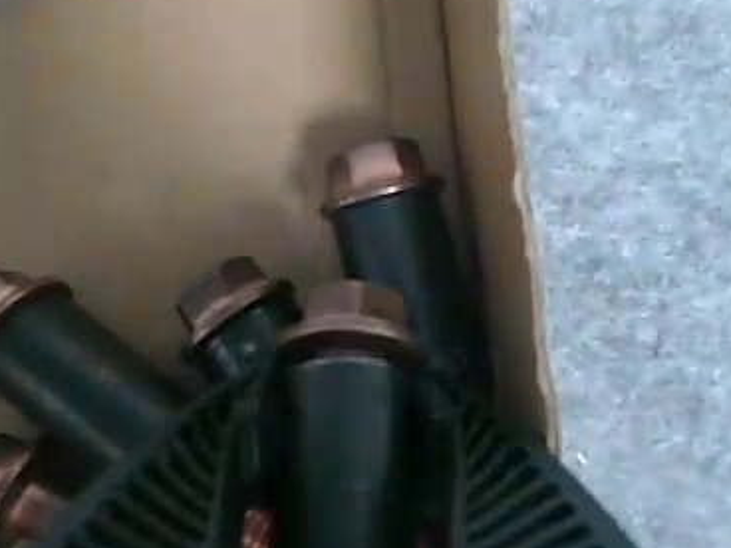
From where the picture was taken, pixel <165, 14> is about 163 millimetres away.
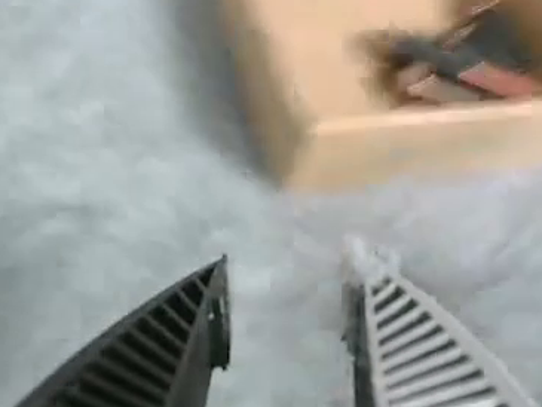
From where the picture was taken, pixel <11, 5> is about 287 millimetres away.
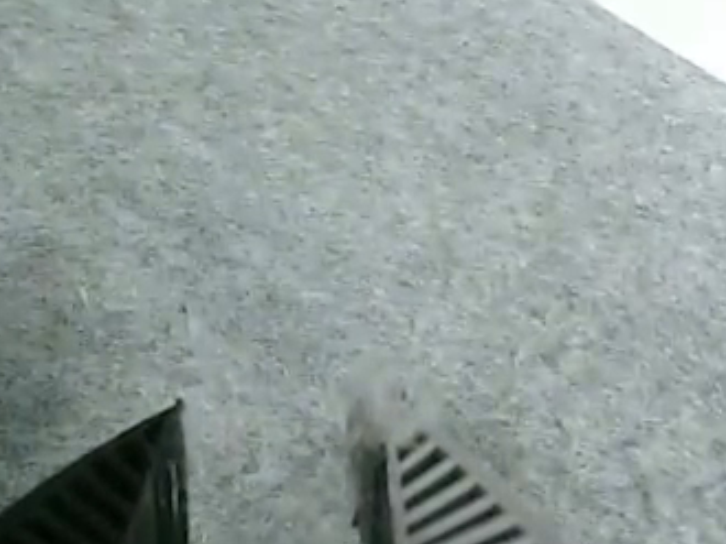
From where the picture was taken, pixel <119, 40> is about 372 millimetres away.
